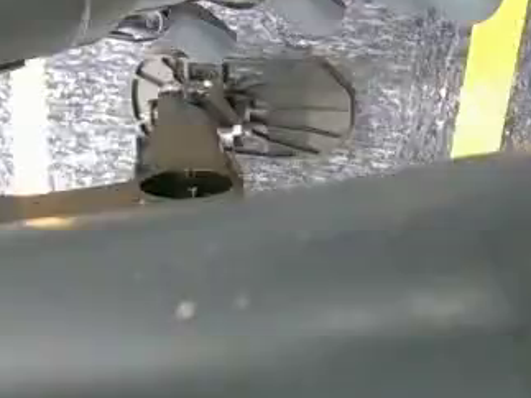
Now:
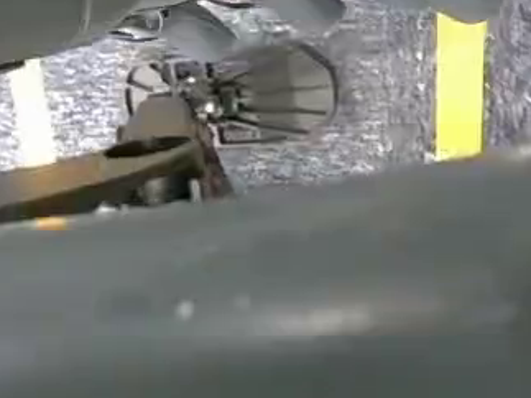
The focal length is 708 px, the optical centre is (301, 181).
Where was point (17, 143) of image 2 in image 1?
[7, 117]
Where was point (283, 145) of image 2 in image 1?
[290, 161]
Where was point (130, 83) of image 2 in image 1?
[139, 75]
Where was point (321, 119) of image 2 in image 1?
[333, 141]
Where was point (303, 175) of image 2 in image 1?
[305, 193]
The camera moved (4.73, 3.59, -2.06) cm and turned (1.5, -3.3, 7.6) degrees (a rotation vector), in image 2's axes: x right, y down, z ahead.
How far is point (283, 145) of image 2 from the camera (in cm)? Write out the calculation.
Match in image 1: (290, 161)
Lens distortion: small
Corrected for the turn = (290, 161) rotated by (-1.5, 3.3, -7.6) degrees = (329, 178)
Parallax in x = 329 − 283 = 46 px
Pixels from centre = 329 − 301 = 28 px
Depth = (focal length × move right − pixels from centre × move ahead) / parallax = (708 × 4.73 − 28 × (-2.06)) / 46 = (3348.84 − (-57.68)) / 46 = 3406.52 / 46 = 74.1 cm
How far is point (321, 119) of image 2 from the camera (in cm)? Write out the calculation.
Match in image 1: (333, 141)
Lens distortion: small
Corrected for the turn = (333, 141) rotated by (-1.5, 3.3, -7.6) degrees = (369, 153)
Parallax in x = 369 − 321 = 48 px
Pixels from centre = 369 − 301 = 68 px
Depth = (focal length × move right − pixels from centre × move ahead) / parallax = (708 × 4.73 − 68 × (-2.06)) / 48 = (3348.84 − (-140.08)) / 48 = 3488.92 / 48 = 72.7 cm
